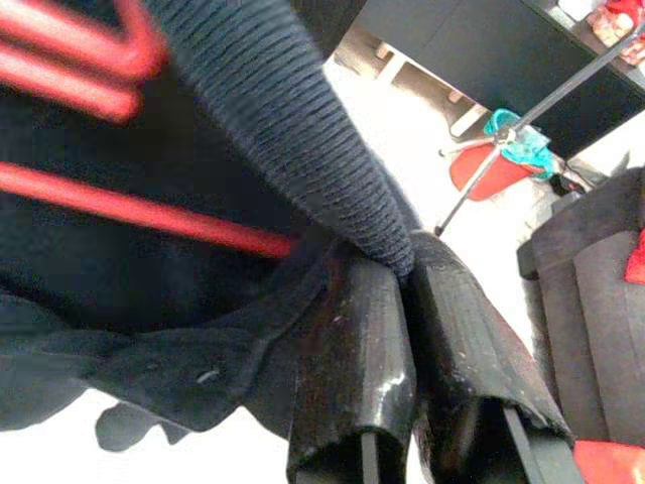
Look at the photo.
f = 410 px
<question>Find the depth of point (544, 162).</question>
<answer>~117.1 cm.</answer>
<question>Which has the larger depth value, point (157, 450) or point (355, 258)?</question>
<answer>Point (157, 450).</answer>
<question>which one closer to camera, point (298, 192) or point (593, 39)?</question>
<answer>Point (298, 192).</answer>
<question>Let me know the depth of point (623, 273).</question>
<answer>~95.5 cm.</answer>
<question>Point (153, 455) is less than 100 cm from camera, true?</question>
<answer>Yes.</answer>
